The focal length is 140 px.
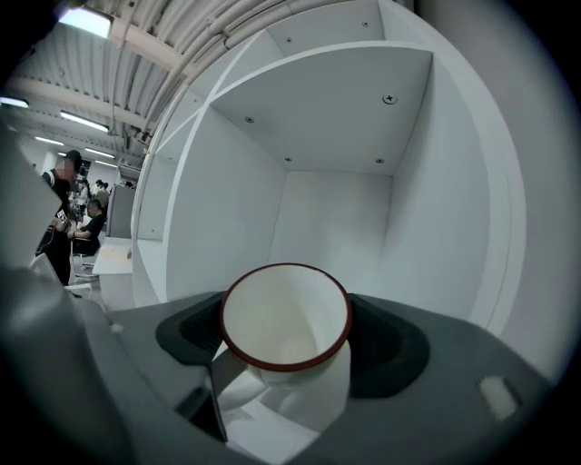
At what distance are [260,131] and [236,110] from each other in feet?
0.18

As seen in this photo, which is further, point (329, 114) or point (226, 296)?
point (329, 114)

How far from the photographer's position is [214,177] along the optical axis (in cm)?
18.8

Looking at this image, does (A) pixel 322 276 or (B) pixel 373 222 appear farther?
(B) pixel 373 222

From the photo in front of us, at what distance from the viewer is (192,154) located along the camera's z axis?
150mm

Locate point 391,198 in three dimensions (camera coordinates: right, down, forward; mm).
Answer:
(209, -58, 235)

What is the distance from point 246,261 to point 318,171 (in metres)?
0.27

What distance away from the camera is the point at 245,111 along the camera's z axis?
0.542 ft

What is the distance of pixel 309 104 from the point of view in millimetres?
143

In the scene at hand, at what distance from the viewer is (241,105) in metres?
0.15

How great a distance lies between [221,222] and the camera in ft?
0.70

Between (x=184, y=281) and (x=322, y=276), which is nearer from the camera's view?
(x=322, y=276)

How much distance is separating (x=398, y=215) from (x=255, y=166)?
27.0 centimetres

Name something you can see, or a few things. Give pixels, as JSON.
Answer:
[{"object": "pale desk", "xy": [113, 259]}]

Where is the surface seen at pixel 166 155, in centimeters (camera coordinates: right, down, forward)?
(-42.8, -25.5, 36.4)

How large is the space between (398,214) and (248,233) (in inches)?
10.81

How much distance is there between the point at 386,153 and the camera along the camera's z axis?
19.0cm

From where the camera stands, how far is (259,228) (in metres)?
0.30
